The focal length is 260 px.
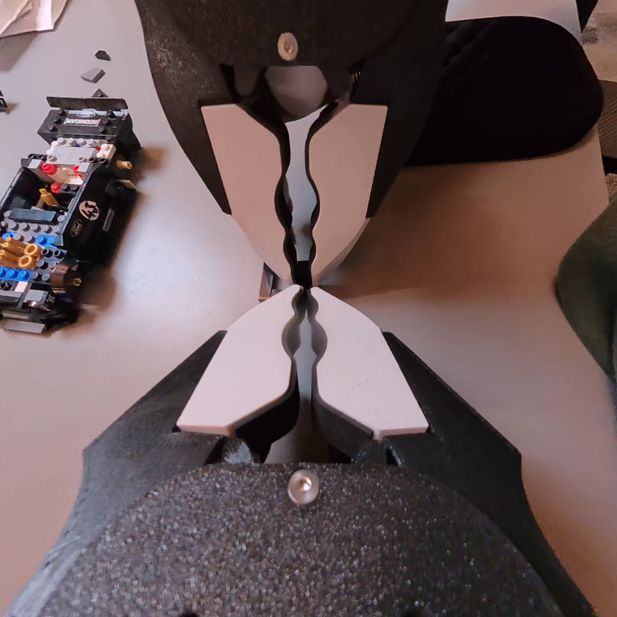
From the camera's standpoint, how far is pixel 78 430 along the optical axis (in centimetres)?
14.9

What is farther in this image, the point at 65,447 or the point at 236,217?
the point at 65,447

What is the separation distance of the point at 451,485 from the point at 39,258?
9.11 inches

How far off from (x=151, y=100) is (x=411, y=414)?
0.32 metres

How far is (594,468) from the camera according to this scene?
125mm

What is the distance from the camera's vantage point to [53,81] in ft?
0.82

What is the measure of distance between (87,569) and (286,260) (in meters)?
0.12

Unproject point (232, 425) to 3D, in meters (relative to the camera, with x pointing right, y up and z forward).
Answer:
(-0.019, -0.028, 0.063)

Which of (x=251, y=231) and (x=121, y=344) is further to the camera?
(x=121, y=344)

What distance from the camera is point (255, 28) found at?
0.239 feet

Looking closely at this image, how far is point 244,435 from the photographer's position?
0.06 metres

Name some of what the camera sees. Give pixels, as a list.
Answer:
- part-built black Lego car (60, 207)

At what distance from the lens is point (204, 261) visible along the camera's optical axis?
178 millimetres

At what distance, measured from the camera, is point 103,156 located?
185 mm

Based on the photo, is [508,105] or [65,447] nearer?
[65,447]

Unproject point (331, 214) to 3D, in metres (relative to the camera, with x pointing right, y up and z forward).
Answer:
(0.010, 0.042, 0.116)

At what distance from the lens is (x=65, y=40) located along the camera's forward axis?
10.66 inches

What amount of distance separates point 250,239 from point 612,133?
34.6 centimetres
